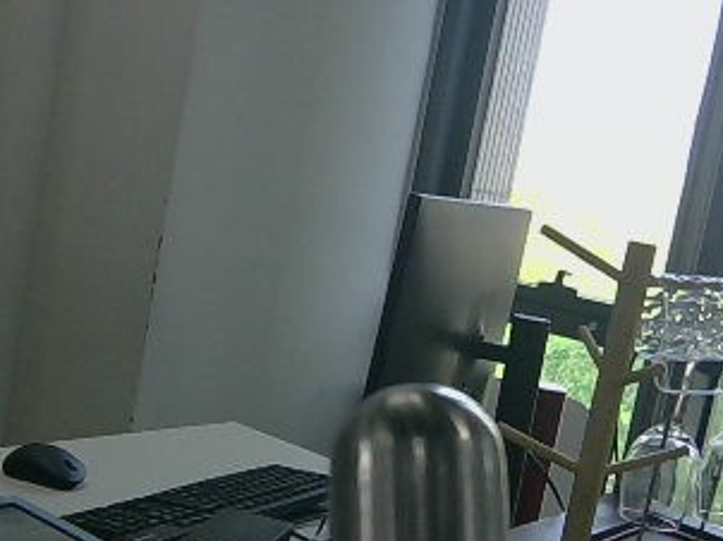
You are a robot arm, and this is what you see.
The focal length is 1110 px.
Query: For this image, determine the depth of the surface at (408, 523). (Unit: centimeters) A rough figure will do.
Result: 13 centimeters
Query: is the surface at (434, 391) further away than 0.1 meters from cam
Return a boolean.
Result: True
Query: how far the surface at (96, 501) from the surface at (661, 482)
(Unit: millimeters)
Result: 677 millimeters
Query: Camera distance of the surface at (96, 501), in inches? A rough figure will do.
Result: 54 inches
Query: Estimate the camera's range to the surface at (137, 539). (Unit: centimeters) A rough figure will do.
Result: 119 centimeters
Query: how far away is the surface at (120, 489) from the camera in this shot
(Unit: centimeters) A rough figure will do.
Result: 142 centimeters
